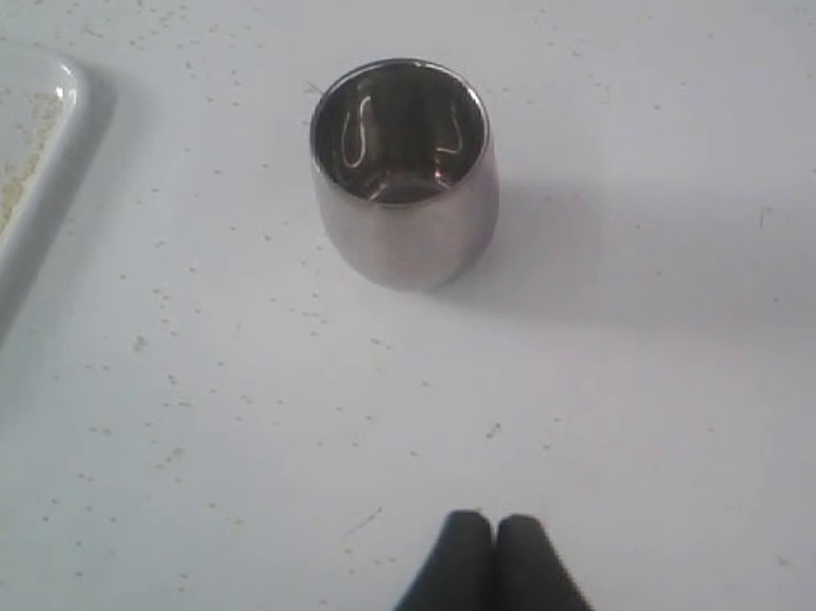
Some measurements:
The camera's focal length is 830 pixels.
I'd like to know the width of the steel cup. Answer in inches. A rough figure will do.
around 3 inches
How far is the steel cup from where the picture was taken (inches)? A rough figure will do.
around 14 inches
